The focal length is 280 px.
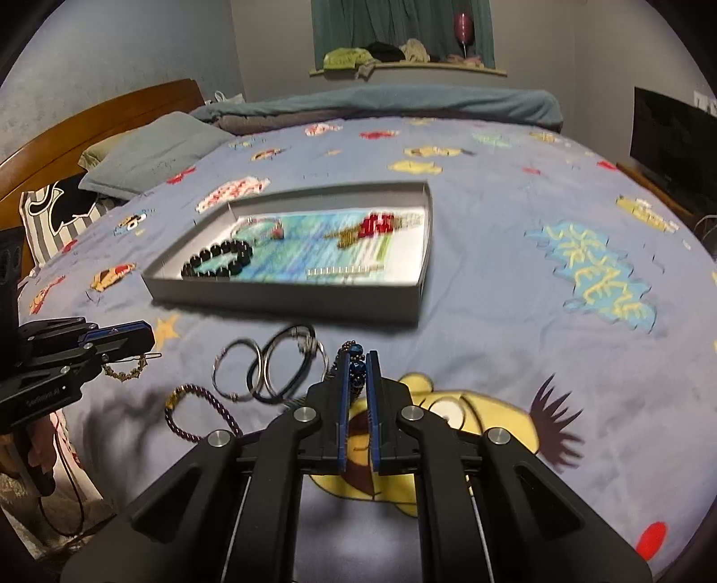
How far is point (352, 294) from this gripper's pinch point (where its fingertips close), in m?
0.057

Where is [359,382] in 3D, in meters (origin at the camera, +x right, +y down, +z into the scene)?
(0.002, 0.039, 0.119)

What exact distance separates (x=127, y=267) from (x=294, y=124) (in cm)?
101.4

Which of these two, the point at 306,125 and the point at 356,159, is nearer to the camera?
the point at 356,159

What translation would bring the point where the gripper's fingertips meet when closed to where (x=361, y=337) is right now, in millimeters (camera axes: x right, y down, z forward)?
(3, -8, 53)

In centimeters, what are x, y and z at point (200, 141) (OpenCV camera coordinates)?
(-69.1, -68.3, 95.0)

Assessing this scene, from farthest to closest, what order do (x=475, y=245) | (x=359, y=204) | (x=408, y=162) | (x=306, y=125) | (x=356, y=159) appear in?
(x=306, y=125) > (x=356, y=159) > (x=408, y=162) > (x=359, y=204) > (x=475, y=245)

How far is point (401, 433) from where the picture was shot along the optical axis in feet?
0.247

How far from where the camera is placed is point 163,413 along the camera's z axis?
0.545 feet

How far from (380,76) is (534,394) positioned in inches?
95.22

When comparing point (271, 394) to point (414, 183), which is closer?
point (271, 394)

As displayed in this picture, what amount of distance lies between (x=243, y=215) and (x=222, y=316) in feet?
0.720

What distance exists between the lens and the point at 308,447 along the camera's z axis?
68 mm

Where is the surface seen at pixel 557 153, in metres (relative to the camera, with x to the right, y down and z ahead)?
(0.546, -0.380, 0.520)

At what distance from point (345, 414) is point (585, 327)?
0.643 ft

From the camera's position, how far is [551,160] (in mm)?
467

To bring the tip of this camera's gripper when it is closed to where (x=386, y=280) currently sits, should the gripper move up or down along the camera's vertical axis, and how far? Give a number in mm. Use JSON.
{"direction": "up", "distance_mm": 47}

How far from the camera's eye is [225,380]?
7.06 inches

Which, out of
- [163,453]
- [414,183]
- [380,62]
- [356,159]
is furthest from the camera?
[380,62]

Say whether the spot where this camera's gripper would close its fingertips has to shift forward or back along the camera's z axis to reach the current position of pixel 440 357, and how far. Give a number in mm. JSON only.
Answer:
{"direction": "forward", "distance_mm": 32}

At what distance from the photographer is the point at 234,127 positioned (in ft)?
3.616

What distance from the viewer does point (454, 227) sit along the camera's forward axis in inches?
10.78

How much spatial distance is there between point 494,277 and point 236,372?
8.53 inches

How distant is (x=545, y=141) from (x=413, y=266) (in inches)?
32.12

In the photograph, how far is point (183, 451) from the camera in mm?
145

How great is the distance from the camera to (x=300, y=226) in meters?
0.327
